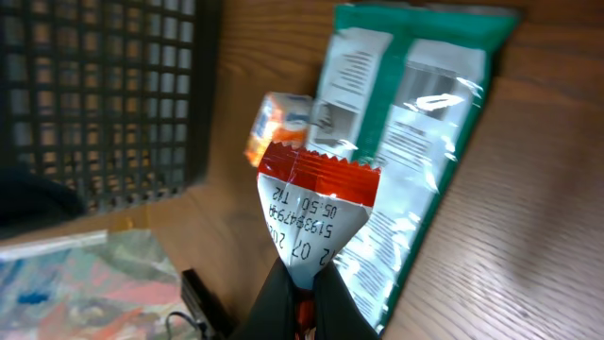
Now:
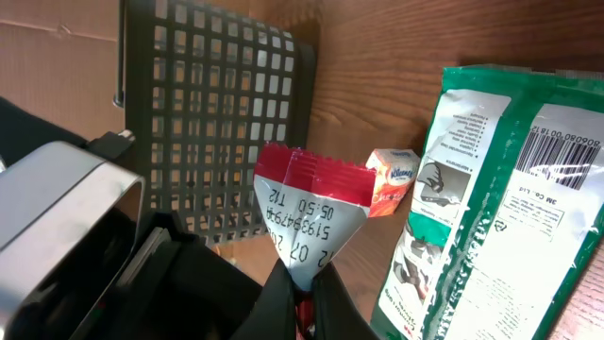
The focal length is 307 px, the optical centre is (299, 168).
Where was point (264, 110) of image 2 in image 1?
[161, 58]
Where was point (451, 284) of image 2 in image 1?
hidden
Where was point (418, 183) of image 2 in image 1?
[312, 126]
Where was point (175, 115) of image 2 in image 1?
[40, 55]
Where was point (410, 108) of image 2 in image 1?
[308, 52]
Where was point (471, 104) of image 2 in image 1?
[359, 42]
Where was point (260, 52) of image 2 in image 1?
out of view
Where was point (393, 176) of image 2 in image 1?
[288, 120]
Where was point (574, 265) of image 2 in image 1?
[437, 191]
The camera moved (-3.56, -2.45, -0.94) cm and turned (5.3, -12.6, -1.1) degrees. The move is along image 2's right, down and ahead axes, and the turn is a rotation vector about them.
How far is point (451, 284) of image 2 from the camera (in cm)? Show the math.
In image 1: hidden, so can't triangulate
Depth ≈ 25.2 cm
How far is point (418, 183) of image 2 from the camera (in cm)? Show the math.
In image 1: (312, 126)
Lens distortion: small
Corrected for the turn = (312, 126) rotated by (-5.3, 12.6, 1.1) degrees = (382, 155)
Disparity in x = 382 - 418 = -36 px
Pixels from centre = 382 - 299 = 83 px
Depth = (focal length · move right - pixels from centre · move ahead) / disparity = (307 · (-3.56) - 83 · (-0.94)) / (-36) = (-1092.92 - (-78.02)) / (-36) = -1014.9 / (-36) = 28.2 cm
